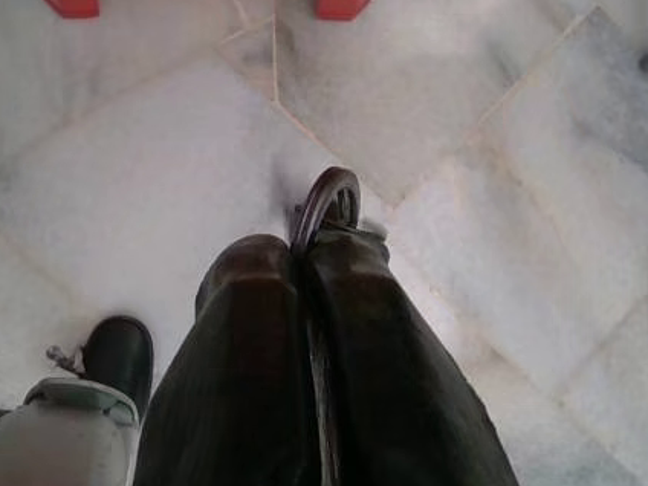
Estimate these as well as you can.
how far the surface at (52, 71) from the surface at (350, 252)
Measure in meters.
~0.618 m

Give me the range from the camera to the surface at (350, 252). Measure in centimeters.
Roughly 8.3 cm from the viewpoint.

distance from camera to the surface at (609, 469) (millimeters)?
It's 732 mm away.

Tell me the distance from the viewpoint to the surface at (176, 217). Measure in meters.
The camera is 0.629 m from the surface at (176, 217).

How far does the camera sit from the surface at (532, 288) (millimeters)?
Estimated at 712 mm.

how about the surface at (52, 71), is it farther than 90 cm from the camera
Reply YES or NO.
NO.

